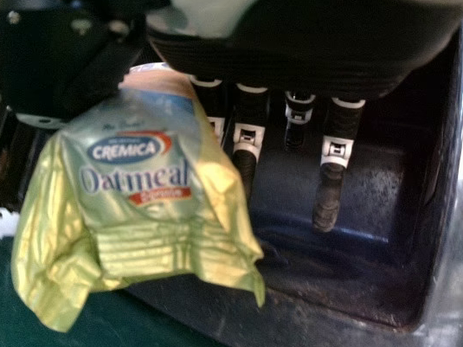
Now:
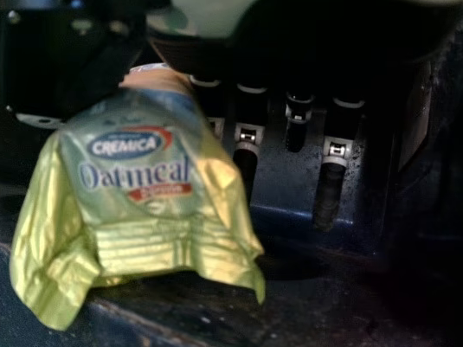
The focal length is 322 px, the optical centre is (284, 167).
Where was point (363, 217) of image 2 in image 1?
[397, 237]
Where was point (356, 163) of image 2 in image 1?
[394, 192]
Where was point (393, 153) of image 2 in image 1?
[424, 186]
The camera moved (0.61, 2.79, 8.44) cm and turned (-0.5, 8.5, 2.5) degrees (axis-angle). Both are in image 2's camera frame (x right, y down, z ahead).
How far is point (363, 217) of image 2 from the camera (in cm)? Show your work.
In image 1: (397, 237)
Lens distortion: too large to triangulate
Depth by eye ~ 32.8 cm
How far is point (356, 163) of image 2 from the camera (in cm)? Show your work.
In image 1: (394, 192)
Lens distortion: small
Corrected for the turn = (394, 192) rotated by (0.5, -8.5, -2.5) degrees = (344, 185)
Disparity in y = 185 - 163 = 22 px
Pixels from centre = 185 - 167 = 18 px
Depth = (focal length * move down - pixels from centre * move ahead) / disparity = (322 * 2.79 - 18 * 8.44) / 22 = (898.38 - 151.92) / 22 = 746.46 / 22 = 33.9 cm
